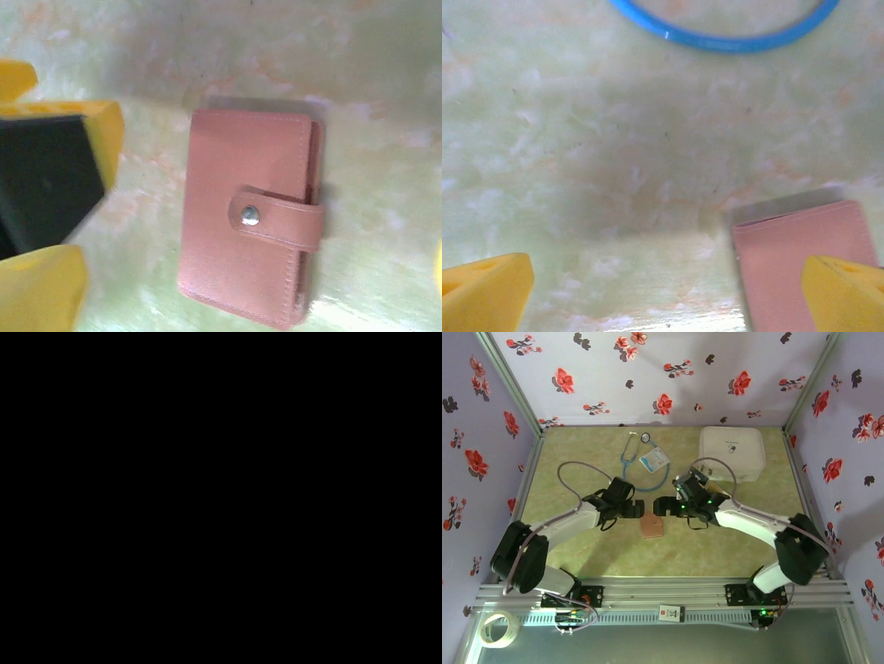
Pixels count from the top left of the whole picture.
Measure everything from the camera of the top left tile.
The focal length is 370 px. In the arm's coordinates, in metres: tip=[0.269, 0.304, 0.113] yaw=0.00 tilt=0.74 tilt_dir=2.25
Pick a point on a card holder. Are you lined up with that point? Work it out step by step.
Card holder: pixel (246, 218)
Where the gripper would land if lowered vertically: (361, 207)
Gap right in the image ≈ -0.053 m
Gap up in the image ≈ -0.005 m
Image right, in the arm's axes = (cos(yaw), sin(yaw)) = (cos(0.00), sin(0.00)) = (1.000, 0.000)
Image up, in the arm's axes = (-sin(yaw), cos(yaw)) = (0.000, 1.000)
Move = gap right × image right + gap up × image up = -0.053 × (1.000, 0.000) + (-0.005) × (0.000, 1.000) = (-0.053, -0.005) m
Goal = tip + move = (0.269, 0.304) + (-0.053, -0.005) = (0.216, 0.299) m
Distance to move = √((-0.053)² + (-0.005)²) = 0.053 m
Lined up (within 0.02 m)? 0.053 ≥ 0.02, so no
